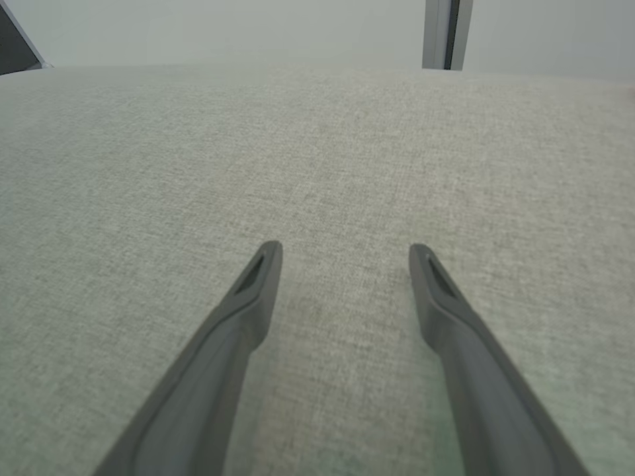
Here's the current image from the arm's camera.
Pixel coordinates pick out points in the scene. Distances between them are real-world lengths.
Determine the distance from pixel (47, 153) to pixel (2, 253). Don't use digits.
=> nine centimetres
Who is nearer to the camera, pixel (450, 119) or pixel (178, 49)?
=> pixel (450, 119)
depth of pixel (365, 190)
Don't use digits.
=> fourteen centimetres
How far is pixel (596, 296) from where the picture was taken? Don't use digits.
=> nine centimetres
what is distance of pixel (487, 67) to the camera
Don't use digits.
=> forty-six centimetres
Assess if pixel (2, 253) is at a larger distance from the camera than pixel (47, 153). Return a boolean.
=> false
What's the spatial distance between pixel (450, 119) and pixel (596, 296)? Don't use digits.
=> twelve centimetres
